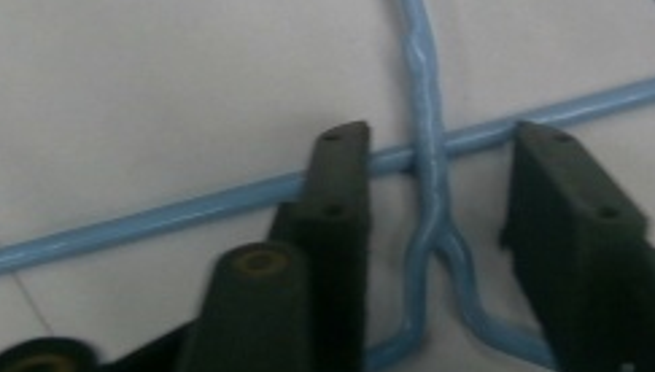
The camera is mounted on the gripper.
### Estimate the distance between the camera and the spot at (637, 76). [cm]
10.6 centimetres

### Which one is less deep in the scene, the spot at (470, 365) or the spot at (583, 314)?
The spot at (583, 314)

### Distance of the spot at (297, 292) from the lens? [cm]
6.6 centimetres

